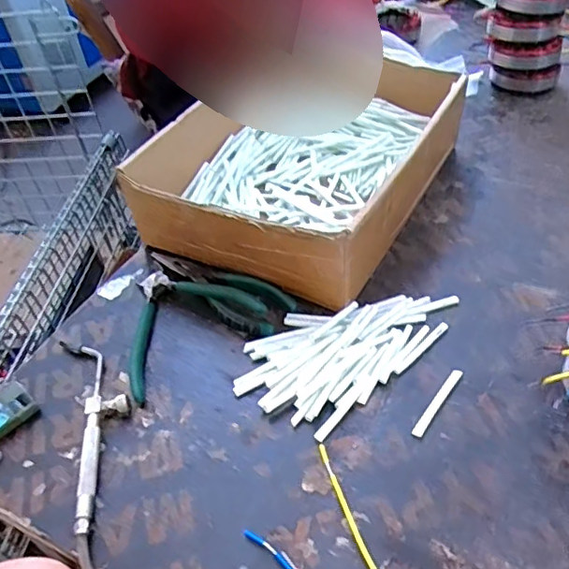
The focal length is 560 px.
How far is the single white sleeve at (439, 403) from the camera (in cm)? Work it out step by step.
Edges: (459, 370), (415, 437)
True size across the line of sight: about 6.0 cm
Apparent size = sqrt((459 - 415)^2 + (437 - 370)^2) = 80 px
Distance from the camera = focal length * true size / apparent size = 560 * 6.0 / 80 = 42.0 cm
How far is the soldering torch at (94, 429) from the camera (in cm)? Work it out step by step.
Edges: (87, 347), (87, 535)
True size across the line of sight: about 14.2 cm
Apparent size = 535 - 347 = 188 px
Distance from the camera = focal length * true size / apparent size = 560 * 14.2 / 188 = 42.3 cm
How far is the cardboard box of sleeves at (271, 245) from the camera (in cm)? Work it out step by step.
Edges: (116, 169), (440, 169)
True size across the line of sight: about 35.0 cm
Apparent size = 440 - 116 = 324 px
Distance from the camera = focal length * true size / apparent size = 560 * 35.0 / 324 = 60.5 cm
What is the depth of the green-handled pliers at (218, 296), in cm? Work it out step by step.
Edges: (133, 400), (262, 303)
True size across the line of sight: about 14.1 cm
Apparent size = sqrt((262 - 133)^2 + (400 - 303)^2) = 161 px
Distance from the camera = focal length * true size / apparent size = 560 * 14.1 / 161 = 49.0 cm
